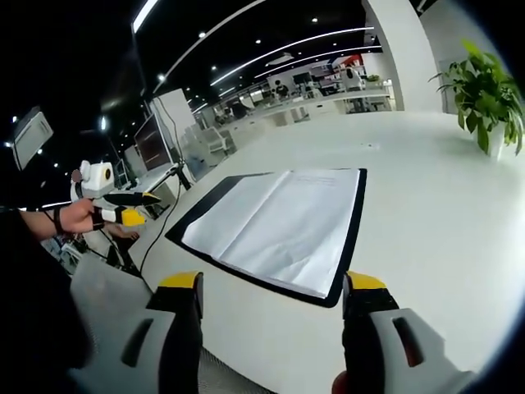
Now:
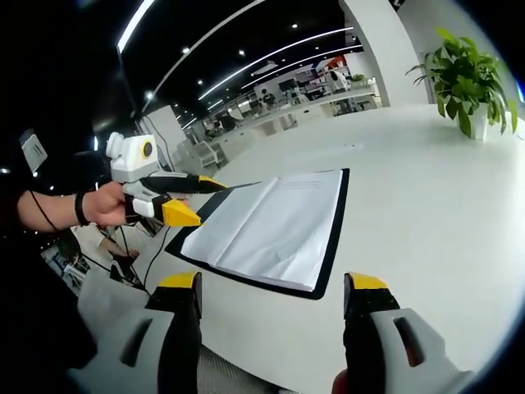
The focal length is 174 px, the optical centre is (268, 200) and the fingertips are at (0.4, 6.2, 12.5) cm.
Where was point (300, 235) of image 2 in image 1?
[314, 236]
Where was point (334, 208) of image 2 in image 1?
[350, 210]
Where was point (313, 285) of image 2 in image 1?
[326, 292]
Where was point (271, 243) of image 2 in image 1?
[282, 241]
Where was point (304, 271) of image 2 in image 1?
[318, 276]
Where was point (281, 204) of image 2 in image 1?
[294, 200]
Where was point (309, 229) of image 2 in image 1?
[324, 230]
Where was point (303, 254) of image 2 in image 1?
[317, 257]
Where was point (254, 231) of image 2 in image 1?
[263, 225]
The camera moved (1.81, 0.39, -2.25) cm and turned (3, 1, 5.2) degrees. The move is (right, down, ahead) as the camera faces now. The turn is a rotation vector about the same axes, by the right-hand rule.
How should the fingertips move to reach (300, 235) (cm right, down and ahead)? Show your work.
Same point in image 1: (314, 236)
Lens distortion: too large to triangulate
Depth by eye ~ 27.0 cm
Right of the camera = (x - centre x) * depth / focal length = (300 - 268) * 27.0 / 174 = 5.0 cm
Down from the camera = (y - centre y) * depth / focal length = (235 - 200) * 27.0 / 174 = 5.4 cm
From the fingertips = (right, down, depth) - fingertips = (5.0, 5.4, 27.0) - (0.4, 6.2, 12.5) = (4.6, -0.8, 14.5) cm
If I closed now, would that point be between the fingertips? no
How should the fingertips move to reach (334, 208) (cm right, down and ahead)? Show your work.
Same point in image 1: (350, 210)
Lens distortion: too large to triangulate
Depth by eye ~ 29.4 cm
Right of the camera ~ 11.6 cm
Down from the camera ~ 1.3 cm
From the fingertips = (right, down, depth) - fingertips = (11.6, 1.3, 29.4) - (0.4, 6.2, 12.5) = (11.2, -4.9, 16.9) cm
If I closed now, would that point be between the fingertips? no
